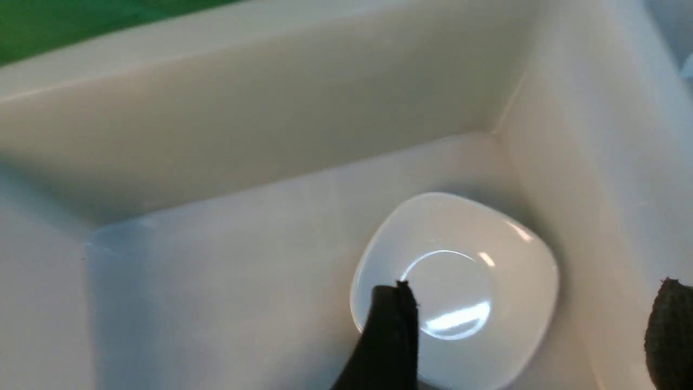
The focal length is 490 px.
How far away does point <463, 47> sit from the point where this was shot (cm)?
30.9 cm

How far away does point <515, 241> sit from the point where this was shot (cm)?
34.5 cm

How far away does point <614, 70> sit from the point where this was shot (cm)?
25.9 cm

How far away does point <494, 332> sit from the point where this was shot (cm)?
34.9 cm

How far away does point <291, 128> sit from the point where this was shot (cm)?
34.3 cm

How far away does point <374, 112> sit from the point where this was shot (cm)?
34.9 cm

